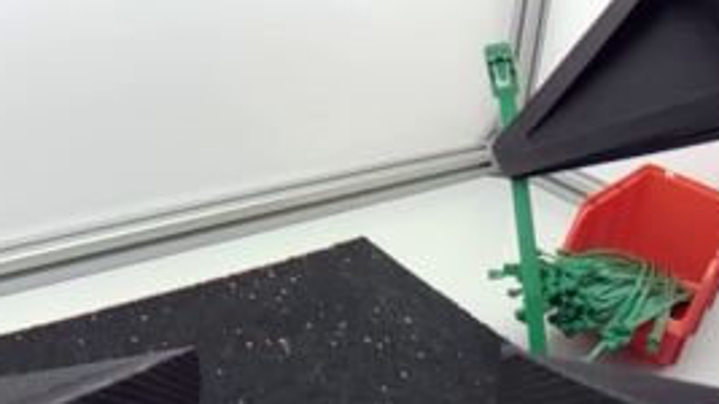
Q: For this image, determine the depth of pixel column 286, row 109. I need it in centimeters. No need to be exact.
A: I'd estimate 71 cm.
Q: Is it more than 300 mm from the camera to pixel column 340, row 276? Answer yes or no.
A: yes
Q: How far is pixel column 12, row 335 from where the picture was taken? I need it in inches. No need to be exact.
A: Looks like 18 in.
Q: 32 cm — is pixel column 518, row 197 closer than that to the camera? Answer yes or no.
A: yes
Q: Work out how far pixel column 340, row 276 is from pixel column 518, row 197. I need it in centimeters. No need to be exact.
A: About 45 cm, straight-line.
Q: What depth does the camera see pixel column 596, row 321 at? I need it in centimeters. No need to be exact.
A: Around 45 cm.
